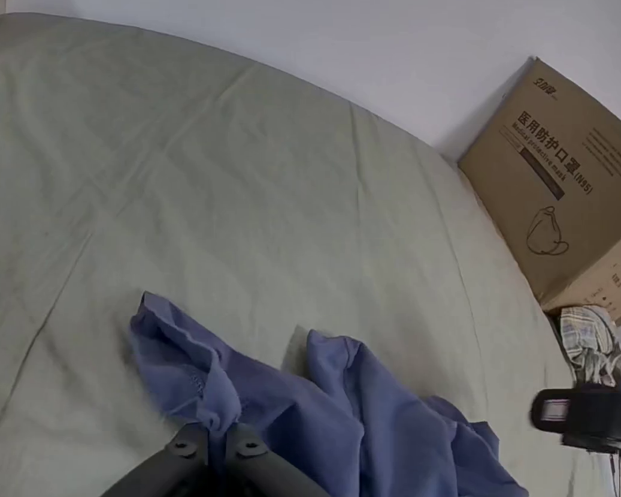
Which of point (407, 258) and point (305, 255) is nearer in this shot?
point (305, 255)

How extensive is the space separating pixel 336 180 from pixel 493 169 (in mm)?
748

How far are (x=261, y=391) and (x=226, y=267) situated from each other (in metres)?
0.128

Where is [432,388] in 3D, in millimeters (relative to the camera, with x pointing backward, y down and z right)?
(-344, 146, 141)

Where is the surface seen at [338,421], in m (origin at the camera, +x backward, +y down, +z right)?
(-0.212, 0.115, 0.024)

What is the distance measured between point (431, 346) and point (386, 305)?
0.252 ft

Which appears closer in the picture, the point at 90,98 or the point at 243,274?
the point at 243,274

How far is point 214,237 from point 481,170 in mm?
1024

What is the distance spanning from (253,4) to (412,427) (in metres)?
0.920

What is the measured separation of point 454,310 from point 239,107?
46.6cm

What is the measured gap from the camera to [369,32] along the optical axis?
82.0cm

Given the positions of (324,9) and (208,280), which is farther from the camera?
(324,9)

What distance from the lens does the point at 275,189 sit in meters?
0.424

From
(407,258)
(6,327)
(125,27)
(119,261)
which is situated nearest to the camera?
(6,327)

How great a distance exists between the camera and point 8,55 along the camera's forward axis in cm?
36.8

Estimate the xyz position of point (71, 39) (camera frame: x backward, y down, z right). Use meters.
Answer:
(-0.492, -0.452, -0.448)

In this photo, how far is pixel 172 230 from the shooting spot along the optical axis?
11.58 inches

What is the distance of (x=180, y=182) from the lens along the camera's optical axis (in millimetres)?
344

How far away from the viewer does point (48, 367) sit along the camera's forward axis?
162mm

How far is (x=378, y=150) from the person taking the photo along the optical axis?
735 mm

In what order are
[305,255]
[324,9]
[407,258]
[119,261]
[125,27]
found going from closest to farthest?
[119,261], [305,255], [407,258], [125,27], [324,9]

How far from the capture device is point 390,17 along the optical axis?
2.601 feet

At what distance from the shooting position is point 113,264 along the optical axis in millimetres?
238
